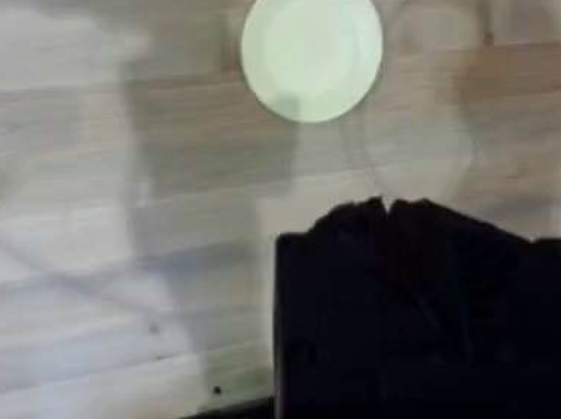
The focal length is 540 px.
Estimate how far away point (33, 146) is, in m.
0.391
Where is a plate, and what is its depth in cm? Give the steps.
Position in the image: (311, 45)
Opposite edges: (240, 46), (383, 46)
Size in pixels = 383 − 240 = 143 px
True size ≈ 11.6 cm
Depth = focal length × true size / size in pixels = 540 × 11.6 / 143 = 43.8 cm
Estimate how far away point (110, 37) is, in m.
0.389
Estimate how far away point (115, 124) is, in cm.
40.2
